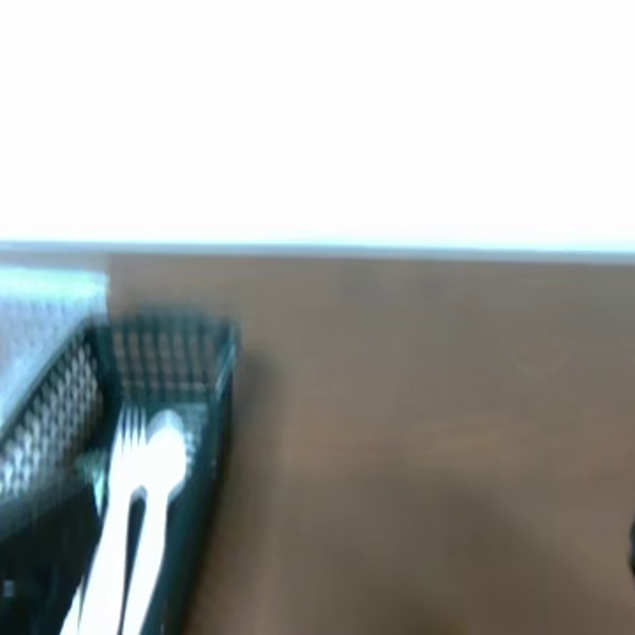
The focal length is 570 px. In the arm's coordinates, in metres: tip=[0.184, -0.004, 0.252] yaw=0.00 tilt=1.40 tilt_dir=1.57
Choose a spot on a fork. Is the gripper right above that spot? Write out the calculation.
Fork: at (131, 443)
Spot straight below the gripper: below the picture
Error right in the picture ≈ -0.182 m
Error up in the picture ≈ 0.248 m
Picture right, in the arm's axes = (cos(yaw), sin(yaw)) = (cos(0.00), sin(0.00)) = (1.000, 0.000)
Picture up, in the arm's axes = (-sin(yaw), cos(yaw)) = (0.000, 1.000)
Move = error right * picture right + error up * picture up = -0.182 * (1.000, 0.000) + 0.248 * (0.000, 1.000) = (-0.182, 0.248) m
New position = tip + move = (0.184, -0.004) + (-0.182, 0.248) = (0.002, 0.244) m
Distance to move = sqrt((-0.182)^2 + 0.248^2) = 0.308 m
Lined up (within 0.02 m)? 0.308 >= 0.02, so no
